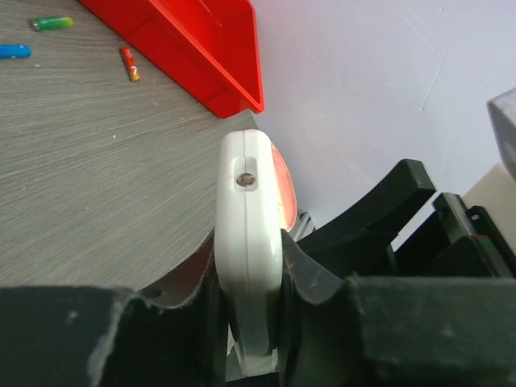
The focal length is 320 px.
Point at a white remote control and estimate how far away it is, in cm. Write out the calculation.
Location: (248, 201)
Edges: (214, 254), (281, 251)
Apparent size = √((281 − 214)² + (254 − 251)²) = 67 px
True size ≈ 1.6 cm
Distance = focal length × true size ÷ apparent size = 320 × 1.6 ÷ 67 = 7.6 cm
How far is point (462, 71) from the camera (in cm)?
56.0
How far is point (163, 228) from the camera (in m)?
0.36
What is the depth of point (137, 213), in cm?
33.7
